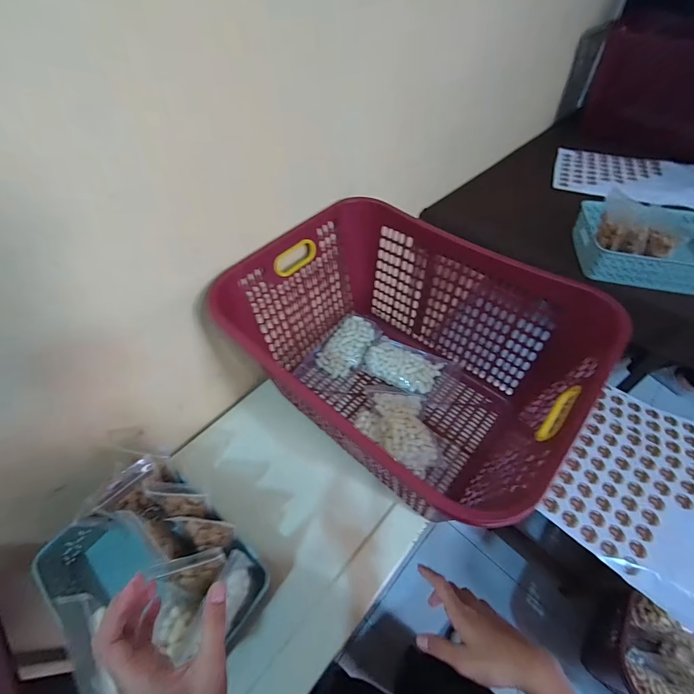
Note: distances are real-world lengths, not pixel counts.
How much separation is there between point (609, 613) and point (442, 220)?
4.151 ft

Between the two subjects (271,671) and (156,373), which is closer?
(271,671)

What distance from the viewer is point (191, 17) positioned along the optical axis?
563 millimetres

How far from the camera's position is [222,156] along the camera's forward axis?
0.66 meters

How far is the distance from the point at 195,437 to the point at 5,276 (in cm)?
42.9

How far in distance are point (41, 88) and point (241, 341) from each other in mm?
431

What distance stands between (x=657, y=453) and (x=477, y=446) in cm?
45.4

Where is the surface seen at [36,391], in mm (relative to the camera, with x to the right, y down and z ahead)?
(-465, 66, 510)

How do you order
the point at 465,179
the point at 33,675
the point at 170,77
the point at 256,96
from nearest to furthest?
the point at 33,675 < the point at 170,77 < the point at 256,96 < the point at 465,179

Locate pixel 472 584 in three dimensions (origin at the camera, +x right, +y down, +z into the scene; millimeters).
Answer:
(398, 752, 1079)

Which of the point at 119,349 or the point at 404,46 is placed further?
the point at 404,46

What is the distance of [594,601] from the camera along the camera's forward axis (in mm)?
1027

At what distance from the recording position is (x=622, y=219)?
2.255 ft

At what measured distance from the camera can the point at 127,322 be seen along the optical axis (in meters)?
0.60

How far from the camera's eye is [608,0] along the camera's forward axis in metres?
1.24

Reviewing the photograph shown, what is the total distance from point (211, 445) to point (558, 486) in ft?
2.46

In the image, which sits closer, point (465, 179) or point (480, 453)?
point (480, 453)

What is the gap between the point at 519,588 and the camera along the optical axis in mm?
1081

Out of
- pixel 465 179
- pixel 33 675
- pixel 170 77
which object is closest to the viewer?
pixel 33 675

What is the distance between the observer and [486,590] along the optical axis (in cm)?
107.3

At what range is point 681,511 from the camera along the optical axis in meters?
0.71

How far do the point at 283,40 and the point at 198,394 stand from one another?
70.4 cm

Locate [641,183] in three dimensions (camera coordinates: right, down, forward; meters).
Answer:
(0.940, -0.522, 1.085)
